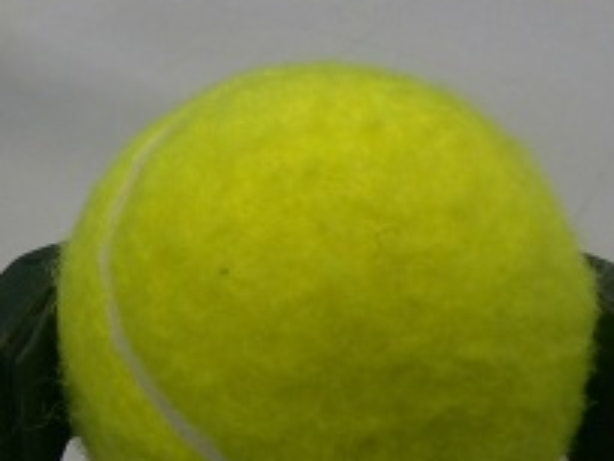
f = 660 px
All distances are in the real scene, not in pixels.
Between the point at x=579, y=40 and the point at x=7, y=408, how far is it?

~30.3 centimetres

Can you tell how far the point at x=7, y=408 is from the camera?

~6.5 centimetres

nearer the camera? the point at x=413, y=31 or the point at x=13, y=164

The point at x=13, y=164

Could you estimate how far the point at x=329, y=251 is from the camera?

~4.8 centimetres

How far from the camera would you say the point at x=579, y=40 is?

~30.6 centimetres

